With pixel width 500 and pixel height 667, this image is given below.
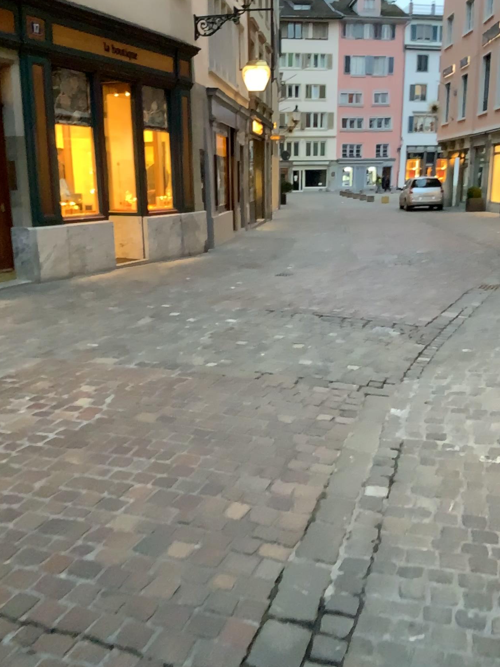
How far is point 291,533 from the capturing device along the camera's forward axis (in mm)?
2361

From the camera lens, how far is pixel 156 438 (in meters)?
3.22

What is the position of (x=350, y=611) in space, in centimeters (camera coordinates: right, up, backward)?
(31, -85, -193)

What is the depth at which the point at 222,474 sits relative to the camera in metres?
2.84

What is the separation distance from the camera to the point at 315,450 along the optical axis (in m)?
3.11

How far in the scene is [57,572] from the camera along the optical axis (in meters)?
2.11

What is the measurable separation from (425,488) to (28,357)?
315 centimetres

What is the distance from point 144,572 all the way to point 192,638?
14.0 inches

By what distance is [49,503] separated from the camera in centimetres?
256

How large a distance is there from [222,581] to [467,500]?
1.11 m

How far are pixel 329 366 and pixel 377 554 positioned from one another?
2357 millimetres

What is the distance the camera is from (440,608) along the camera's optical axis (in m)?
1.93

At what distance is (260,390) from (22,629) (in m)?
2.29

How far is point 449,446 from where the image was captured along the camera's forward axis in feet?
10.3

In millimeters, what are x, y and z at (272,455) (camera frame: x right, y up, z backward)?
(110, -584, -3027)

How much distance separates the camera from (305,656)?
1.76m

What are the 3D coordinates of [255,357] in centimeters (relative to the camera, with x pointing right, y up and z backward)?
(4, -18, -467)

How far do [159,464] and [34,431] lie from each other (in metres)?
0.81
